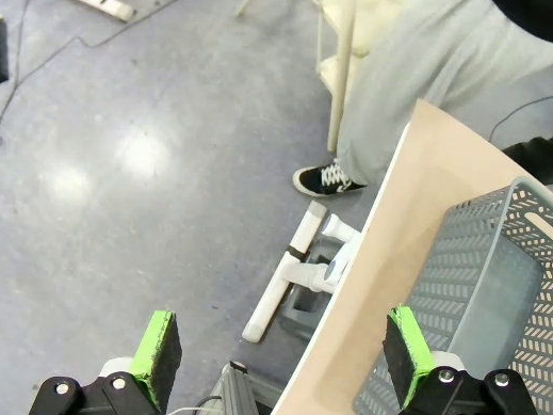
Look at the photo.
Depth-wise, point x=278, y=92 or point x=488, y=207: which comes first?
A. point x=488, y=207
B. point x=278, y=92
A. point x=488, y=207
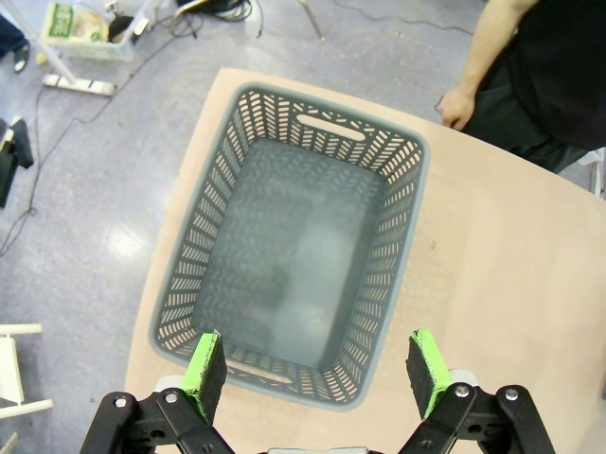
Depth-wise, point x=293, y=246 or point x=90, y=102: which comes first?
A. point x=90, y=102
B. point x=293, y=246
B. point x=293, y=246
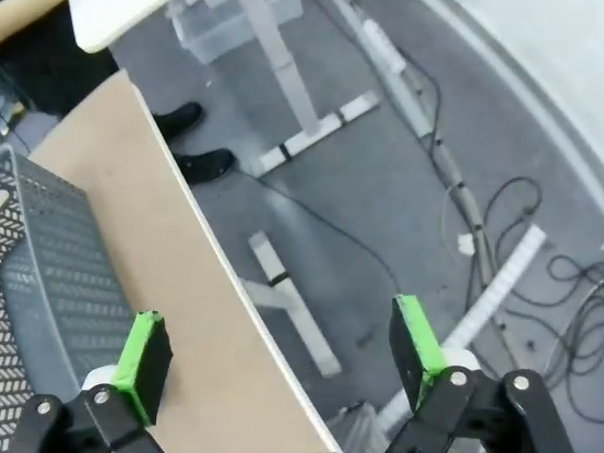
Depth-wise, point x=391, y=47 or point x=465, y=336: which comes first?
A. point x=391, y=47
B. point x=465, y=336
B. point x=465, y=336
